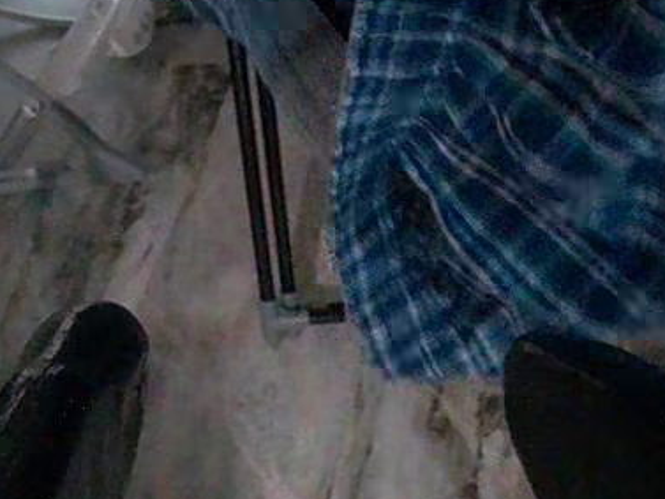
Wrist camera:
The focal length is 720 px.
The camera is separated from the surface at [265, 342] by 819 mm.
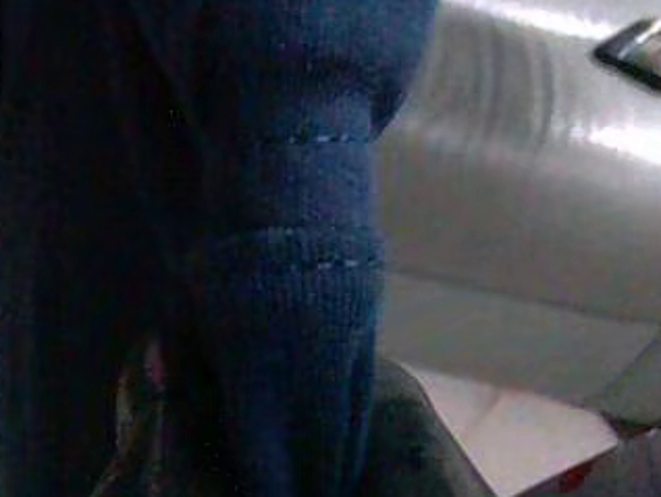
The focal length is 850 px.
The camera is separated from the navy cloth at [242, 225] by 65 mm.
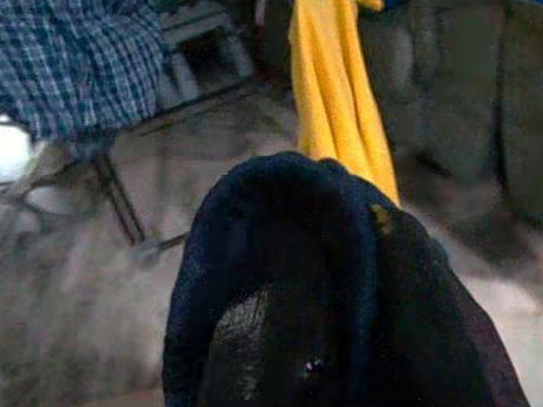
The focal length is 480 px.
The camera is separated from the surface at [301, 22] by 585 mm.
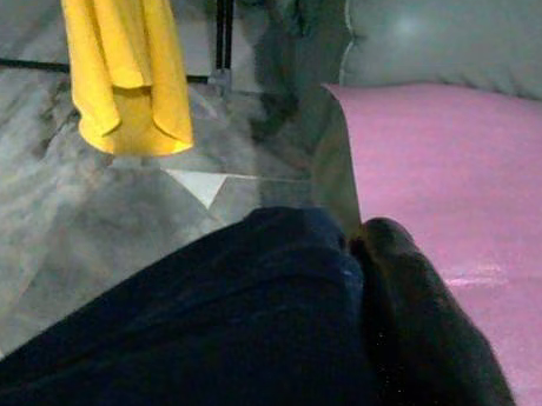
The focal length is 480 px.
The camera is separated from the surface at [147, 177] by 1023 mm.
